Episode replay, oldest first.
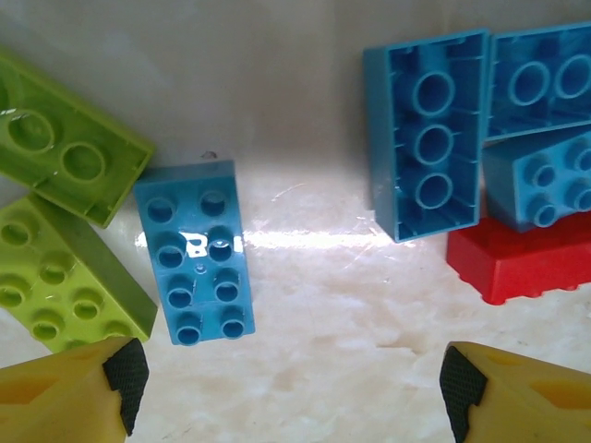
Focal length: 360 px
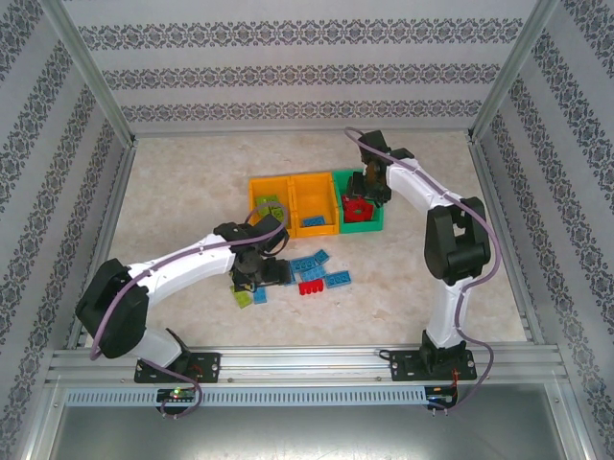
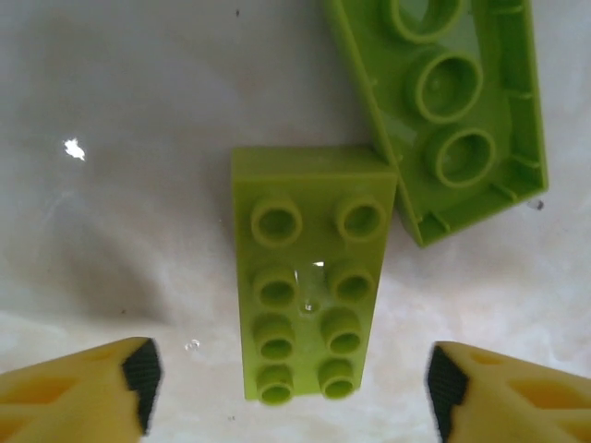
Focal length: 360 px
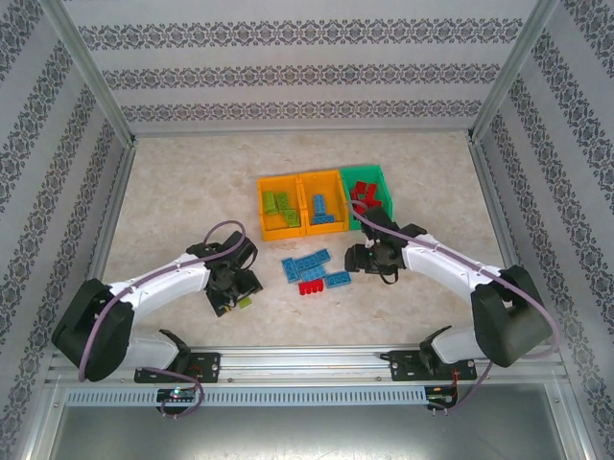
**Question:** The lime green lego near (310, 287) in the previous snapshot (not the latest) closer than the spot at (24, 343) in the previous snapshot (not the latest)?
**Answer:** Yep.

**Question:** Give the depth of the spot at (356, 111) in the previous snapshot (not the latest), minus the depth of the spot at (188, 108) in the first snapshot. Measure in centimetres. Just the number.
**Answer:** -4.0

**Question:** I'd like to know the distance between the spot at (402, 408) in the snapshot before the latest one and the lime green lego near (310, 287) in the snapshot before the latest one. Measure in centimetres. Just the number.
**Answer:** 9.1

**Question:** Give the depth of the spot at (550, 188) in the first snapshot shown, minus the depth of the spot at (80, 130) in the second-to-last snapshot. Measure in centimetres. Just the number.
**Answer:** 5.8

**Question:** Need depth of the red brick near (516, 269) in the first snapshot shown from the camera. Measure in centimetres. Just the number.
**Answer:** 13.2

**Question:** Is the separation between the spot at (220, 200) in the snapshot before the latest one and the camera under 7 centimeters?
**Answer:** Nope.

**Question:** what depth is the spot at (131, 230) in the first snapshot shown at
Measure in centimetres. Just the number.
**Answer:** 13.5

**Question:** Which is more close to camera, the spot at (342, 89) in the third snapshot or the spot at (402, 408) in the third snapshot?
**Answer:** spot at (342, 89) in the third snapshot

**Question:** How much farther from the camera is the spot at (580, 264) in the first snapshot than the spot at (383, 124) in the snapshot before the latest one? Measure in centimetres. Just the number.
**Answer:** 6.8

